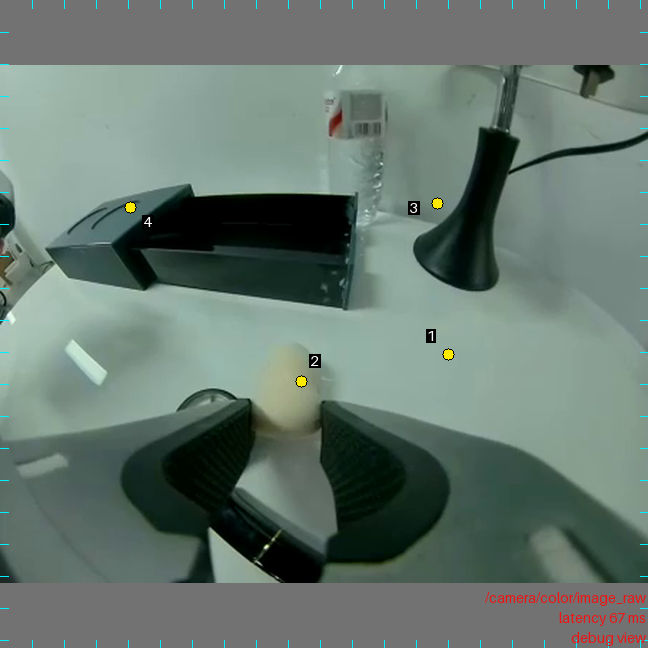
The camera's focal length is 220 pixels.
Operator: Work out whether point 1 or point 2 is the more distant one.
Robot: Point 1
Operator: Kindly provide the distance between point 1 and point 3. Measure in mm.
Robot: 218 mm
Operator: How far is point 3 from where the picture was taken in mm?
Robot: 257 mm
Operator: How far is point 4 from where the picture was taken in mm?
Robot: 201 mm
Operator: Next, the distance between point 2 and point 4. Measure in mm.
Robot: 327 mm
